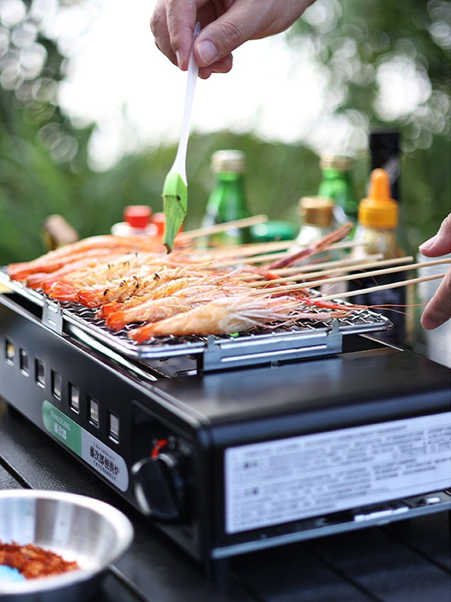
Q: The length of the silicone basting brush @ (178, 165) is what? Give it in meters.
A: 0.180 m
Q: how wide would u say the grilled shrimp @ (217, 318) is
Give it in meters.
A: 0.023 m
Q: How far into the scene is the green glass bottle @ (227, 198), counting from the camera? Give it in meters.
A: 1.152 m
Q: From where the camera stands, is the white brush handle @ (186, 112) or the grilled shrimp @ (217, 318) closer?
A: The grilled shrimp
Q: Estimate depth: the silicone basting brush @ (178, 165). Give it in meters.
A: 0.798 m
